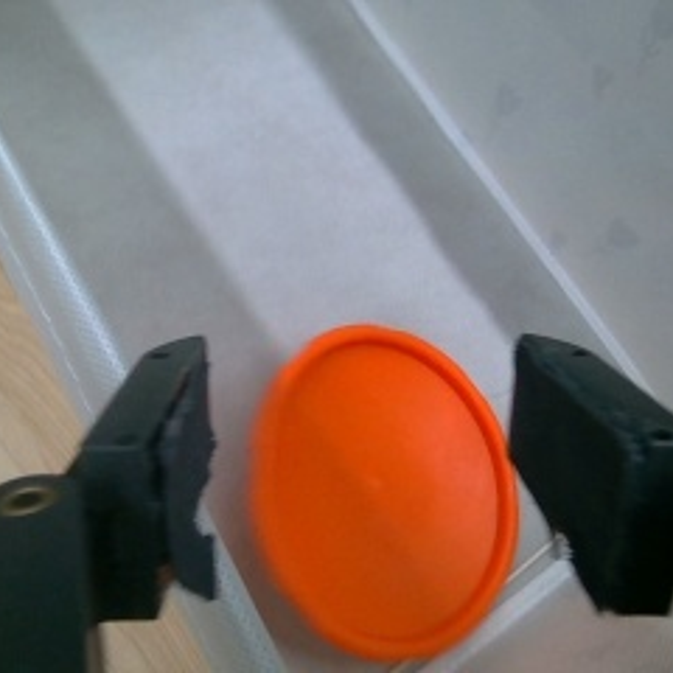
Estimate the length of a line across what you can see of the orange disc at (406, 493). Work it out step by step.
Actual size ≈ 13.5 cm
Endpoints: (248, 493), (517, 493)
Apparent size = 517 − 248 = 269 px
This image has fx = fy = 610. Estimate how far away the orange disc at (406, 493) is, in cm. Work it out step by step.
Depth = focal length × actual size ÷ apparent size = 610 × 13.5 ÷ 269 = 30.6 cm
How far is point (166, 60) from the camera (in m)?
0.37
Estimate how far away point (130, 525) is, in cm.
7.1
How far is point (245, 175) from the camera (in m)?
0.36
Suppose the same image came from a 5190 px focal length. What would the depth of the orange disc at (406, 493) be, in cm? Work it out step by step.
Depth = focal length × actual size ÷ apparent size = 5190 × 13.5 ÷ 269 = 260.5 cm
